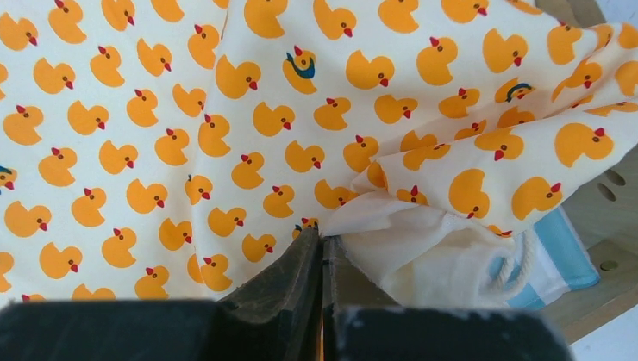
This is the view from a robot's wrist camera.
Along the viewing direction, how far away is the spot at column 302, row 157? In inches, please. A rough figure will do. Write numbers in words.
Six inches.
Determine whether the spot at column 626, row 306 or the spot at column 328, row 55 is closer to the camera.
The spot at column 328, row 55.
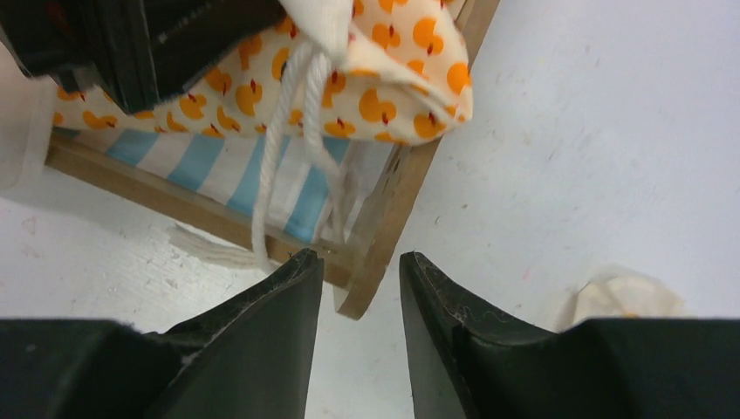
Along the viewing direction, how far away is the spot at column 44, row 281? In inches, please. A rough figure will do. Write numbers in words.
Twelve inches.
Determine whether the spot at column 277, row 230 or the spot at column 372, row 318 is closer to the camera.
The spot at column 277, row 230.
